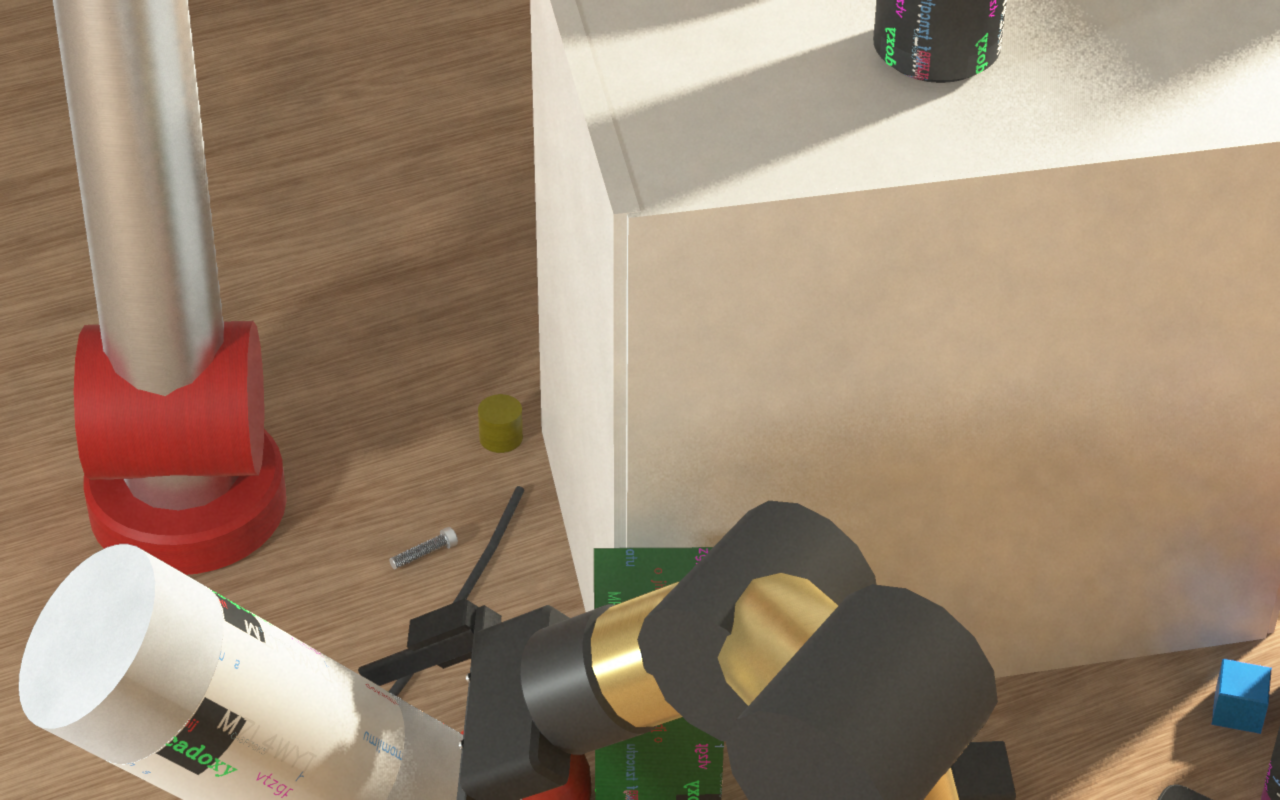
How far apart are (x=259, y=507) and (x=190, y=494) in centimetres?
4.3

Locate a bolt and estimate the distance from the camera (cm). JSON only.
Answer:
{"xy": [425, 548], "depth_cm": 163.0}

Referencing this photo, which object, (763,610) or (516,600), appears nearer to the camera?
(763,610)

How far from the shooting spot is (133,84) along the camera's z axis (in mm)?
1436

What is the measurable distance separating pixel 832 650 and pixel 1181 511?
58.4 centimetres

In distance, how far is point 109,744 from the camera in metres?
1.14

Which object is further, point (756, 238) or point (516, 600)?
point (516, 600)

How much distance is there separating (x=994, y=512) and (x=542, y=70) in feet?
1.16

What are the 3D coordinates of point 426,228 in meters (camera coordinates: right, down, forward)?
(-0.152, -0.122, 1.873)

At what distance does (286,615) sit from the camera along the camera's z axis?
63.02 inches

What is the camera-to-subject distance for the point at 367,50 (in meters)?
2.03

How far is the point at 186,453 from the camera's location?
1569 millimetres

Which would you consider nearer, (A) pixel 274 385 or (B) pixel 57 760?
(B) pixel 57 760

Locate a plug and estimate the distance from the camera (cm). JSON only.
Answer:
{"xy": [984, 772], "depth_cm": 148.6}

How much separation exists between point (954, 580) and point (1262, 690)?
19.4cm

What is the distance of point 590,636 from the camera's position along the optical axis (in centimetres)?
113.2

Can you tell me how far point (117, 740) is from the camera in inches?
44.71

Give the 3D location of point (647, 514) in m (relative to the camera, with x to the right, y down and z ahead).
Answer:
(0.004, 0.062, 1.415)

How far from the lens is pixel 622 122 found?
133.0cm
